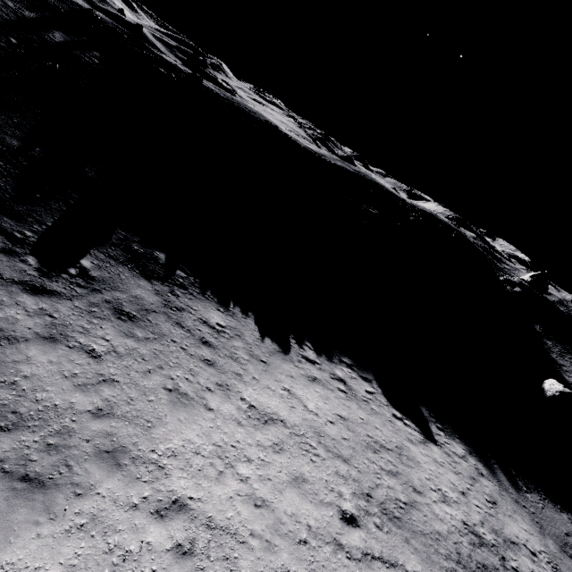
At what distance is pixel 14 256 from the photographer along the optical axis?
10.3 metres

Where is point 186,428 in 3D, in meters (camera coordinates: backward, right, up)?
(-9.17, -3.20, -4.57)

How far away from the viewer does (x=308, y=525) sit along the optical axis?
28.5 feet

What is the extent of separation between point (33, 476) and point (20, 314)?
506 centimetres

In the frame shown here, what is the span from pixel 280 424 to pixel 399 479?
586 centimetres

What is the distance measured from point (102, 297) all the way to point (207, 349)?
4593 millimetres

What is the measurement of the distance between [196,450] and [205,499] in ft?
4.35

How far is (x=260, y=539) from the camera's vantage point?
7.73 m

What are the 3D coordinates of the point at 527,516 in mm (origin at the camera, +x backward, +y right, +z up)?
(-15453, 13063, -12435)

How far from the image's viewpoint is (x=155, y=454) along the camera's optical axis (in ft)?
26.8

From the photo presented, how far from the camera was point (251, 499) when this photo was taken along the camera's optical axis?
27.7 ft

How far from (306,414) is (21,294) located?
445 inches

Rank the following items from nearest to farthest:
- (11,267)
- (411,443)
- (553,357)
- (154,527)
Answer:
1. (154,527)
2. (11,267)
3. (411,443)
4. (553,357)

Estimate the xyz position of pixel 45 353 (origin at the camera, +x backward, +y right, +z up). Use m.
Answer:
(-8.60, -7.24, -2.03)

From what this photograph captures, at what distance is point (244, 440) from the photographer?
9.84m

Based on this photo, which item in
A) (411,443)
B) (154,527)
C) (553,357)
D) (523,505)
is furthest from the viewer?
(553,357)

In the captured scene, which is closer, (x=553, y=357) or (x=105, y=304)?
(x=105, y=304)

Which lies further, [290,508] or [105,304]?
[105,304]

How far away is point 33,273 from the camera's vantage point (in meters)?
10.3

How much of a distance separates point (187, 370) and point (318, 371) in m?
6.98

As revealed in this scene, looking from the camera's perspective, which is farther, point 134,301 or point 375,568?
point 134,301

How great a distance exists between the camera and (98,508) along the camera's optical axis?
670cm

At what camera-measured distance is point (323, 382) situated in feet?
47.7
